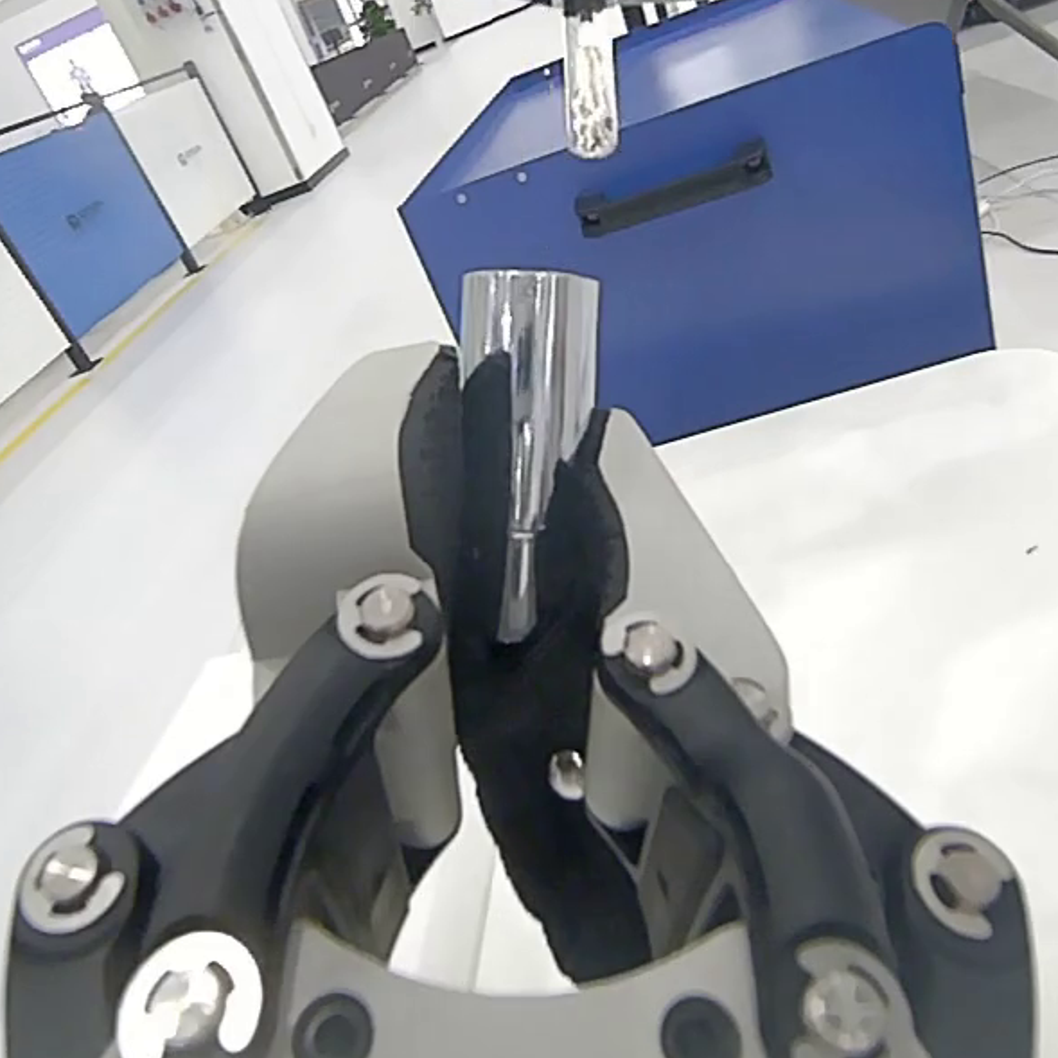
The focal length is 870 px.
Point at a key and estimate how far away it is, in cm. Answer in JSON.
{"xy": [593, 88], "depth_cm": 12.4}
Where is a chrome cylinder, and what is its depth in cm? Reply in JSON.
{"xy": [532, 370], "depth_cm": 11.8}
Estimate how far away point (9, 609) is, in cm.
227.9
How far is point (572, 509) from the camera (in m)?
0.114
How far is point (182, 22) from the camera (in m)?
5.511
